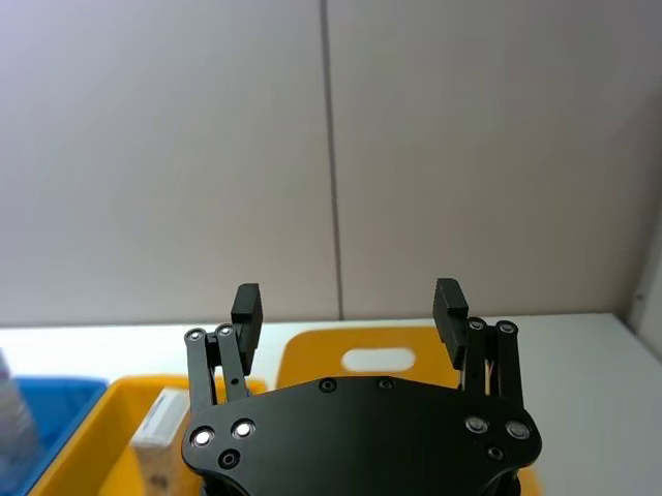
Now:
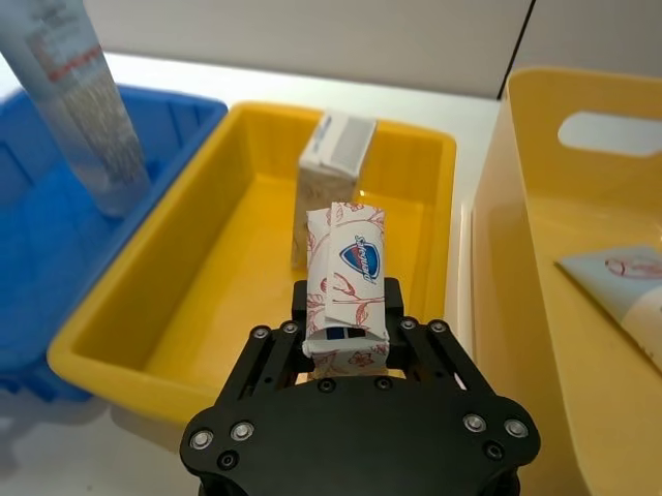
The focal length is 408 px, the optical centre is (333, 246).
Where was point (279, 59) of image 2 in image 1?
[173, 316]
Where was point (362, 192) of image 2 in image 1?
hidden
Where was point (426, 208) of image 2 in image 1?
hidden
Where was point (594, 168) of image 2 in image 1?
hidden
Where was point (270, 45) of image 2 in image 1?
[165, 308]
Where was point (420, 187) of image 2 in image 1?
hidden
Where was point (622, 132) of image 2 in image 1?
hidden
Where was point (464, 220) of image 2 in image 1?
hidden
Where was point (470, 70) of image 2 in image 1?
[314, 307]
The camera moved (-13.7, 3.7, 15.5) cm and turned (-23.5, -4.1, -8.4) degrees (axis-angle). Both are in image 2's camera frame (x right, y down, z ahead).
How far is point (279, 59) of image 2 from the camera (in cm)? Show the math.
Same point in image 1: (173, 316)
Lens distortion: small
Without the rotation = (173, 316) rotated by (23.5, 4.1, 8.4) degrees = (206, 125)
Parallax in x = 206 - 279 = -73 px
Pixels from centre = 206 - 333 = -127 px
Depth = (focal length · move right - pixels from centre · move ahead) / parallax = (408 · (-13.7) - (-127) · 15.5) / (-73) = (-5589.6 - (-1968.5)) / (-73) = -3621.1 / (-73) = 49.6 cm
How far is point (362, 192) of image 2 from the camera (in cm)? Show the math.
Same point in image 1: hidden, so can't triangulate
Depth by eye ≈ 36.5 cm
